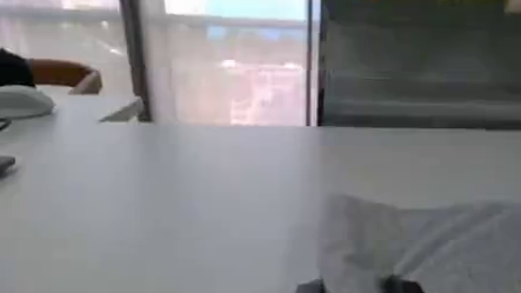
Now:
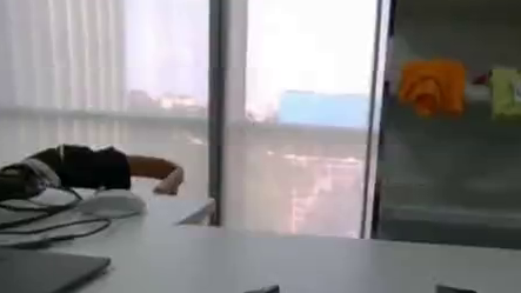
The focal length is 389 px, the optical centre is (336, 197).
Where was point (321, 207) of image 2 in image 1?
[262, 110]
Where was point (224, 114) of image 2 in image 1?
[139, 10]
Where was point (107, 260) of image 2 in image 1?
[10, 159]
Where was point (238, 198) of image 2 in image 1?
[169, 104]
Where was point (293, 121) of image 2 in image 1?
[222, 12]
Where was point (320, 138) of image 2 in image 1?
[254, 31]
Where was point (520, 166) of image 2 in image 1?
[463, 56]
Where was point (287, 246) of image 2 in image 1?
[227, 137]
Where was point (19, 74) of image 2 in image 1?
out of view
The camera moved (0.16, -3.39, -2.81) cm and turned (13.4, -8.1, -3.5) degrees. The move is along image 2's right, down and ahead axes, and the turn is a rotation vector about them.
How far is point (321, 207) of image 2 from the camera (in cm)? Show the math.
Same point in image 1: (262, 110)
Lens distortion: small
Without the rotation = (262, 110) rotated by (-13.4, 8.1, 3.5) degrees = (322, 201)
Disparity in y = 201 - 207 = -6 px, too small to triangulate
Depth ≈ 177.9 cm
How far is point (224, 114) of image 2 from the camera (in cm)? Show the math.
Same point in image 1: (139, 10)
Lens distortion: small
Without the rotation = (139, 10) rotated by (-13.4, 8.1, 3.5) degrees = (224, 111)
Disparity in y = 111 - 114 = -3 px, too small to triangulate
Depth ≈ 175.8 cm
